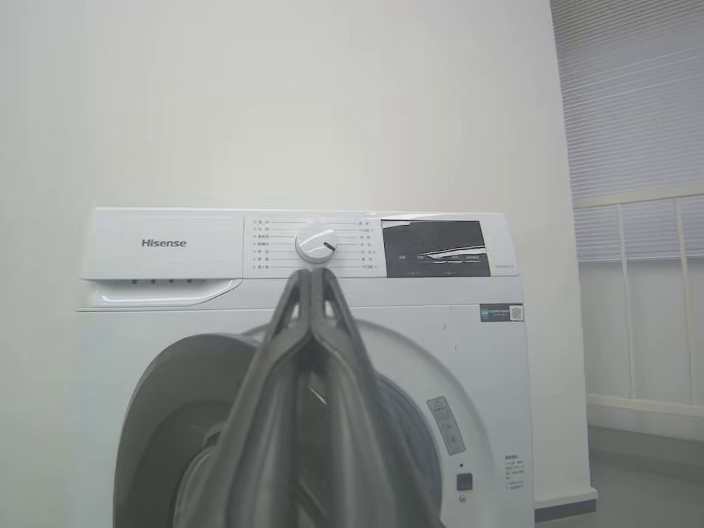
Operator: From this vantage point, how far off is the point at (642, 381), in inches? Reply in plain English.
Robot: The point at (642, 381) lies at roughly 65.1 inches from the camera.
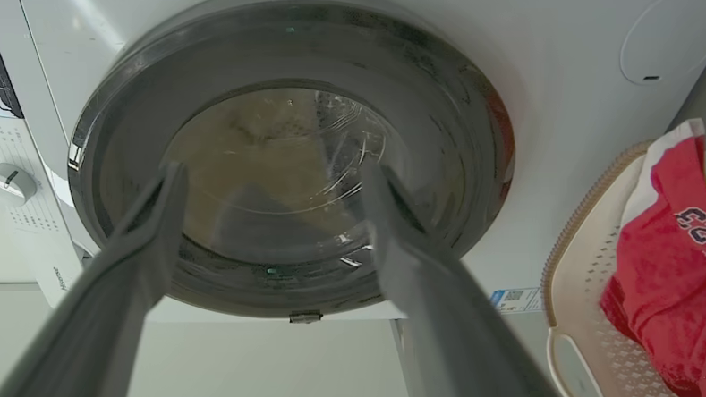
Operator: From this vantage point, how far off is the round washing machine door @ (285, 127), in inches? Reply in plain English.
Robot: The round washing machine door @ (285, 127) lies at roughly 19.3 inches from the camera.
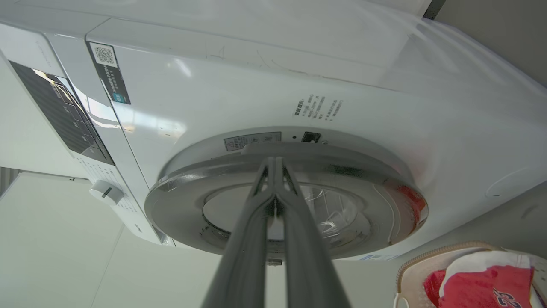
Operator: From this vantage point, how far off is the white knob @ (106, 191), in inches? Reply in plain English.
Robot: The white knob @ (106, 191) lies at roughly 14.4 inches from the camera.
